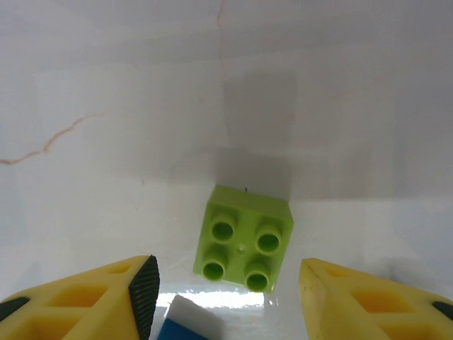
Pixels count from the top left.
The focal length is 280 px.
Along the direction of approach, how far does the small green block at 248,226 lie ahead of the tips, in centimetres? Format: JSON
Answer:
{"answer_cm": 1.0}
What planar move lines the claw up with the small green block at 248,226, no forward motion, in centimetres? Format: JSON Count right and up as positive.
Answer:
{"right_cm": 0.7, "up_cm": 1.0}
